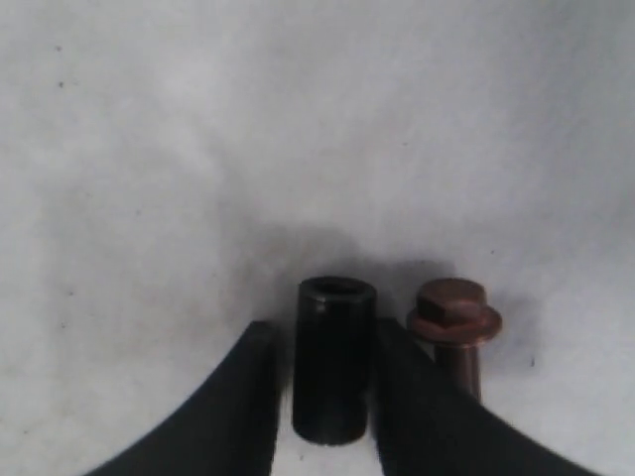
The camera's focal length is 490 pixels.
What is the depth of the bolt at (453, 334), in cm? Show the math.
Actual size ~ 1.6 cm
Edge pixels: (408, 321), (481, 342)
Size in pixels = sqrt((481 - 408)**2 + (342 - 321)**2) = 76 px
Depth = focal length * actual size / size in pixels = 490 * 1.6 / 76 = 10.3 cm
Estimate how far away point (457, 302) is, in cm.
10.4
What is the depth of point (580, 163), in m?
0.114
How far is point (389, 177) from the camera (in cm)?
11.4
